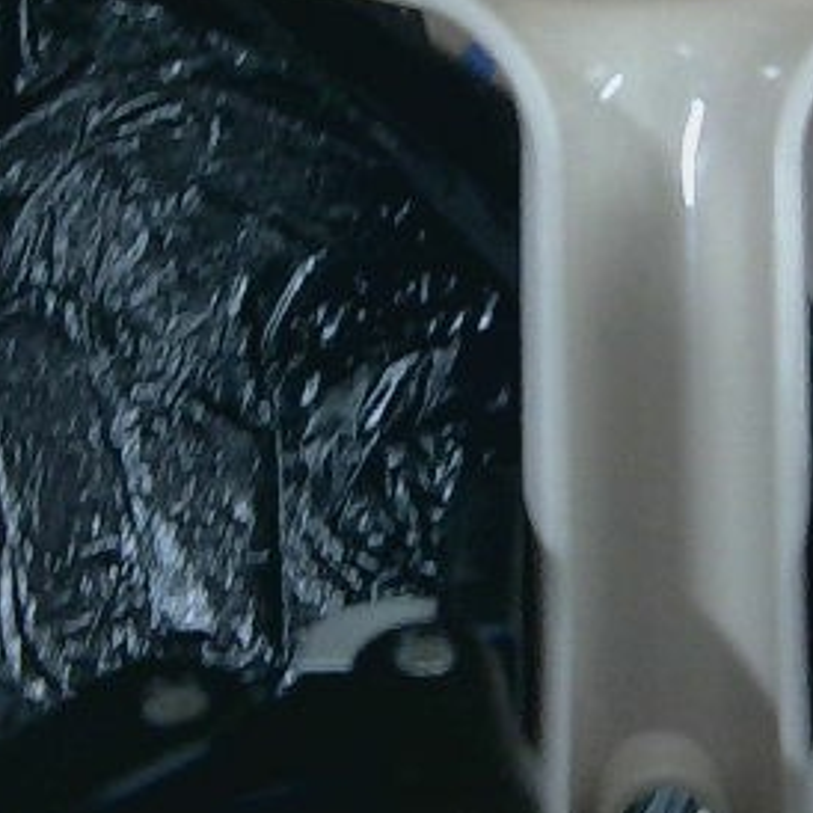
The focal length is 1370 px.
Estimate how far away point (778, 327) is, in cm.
14.1
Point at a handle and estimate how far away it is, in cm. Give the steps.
Location: (666, 108)
Edges: (670, 1), (670, 784)
Size in the image = 784 - 1 = 783 px
Actual size ≈ 8.2 cm
Depth = focal length * actual size / size in the image = 1370 * 8.2 / 783 = 14.3 cm
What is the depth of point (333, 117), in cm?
36.5
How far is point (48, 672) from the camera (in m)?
0.34
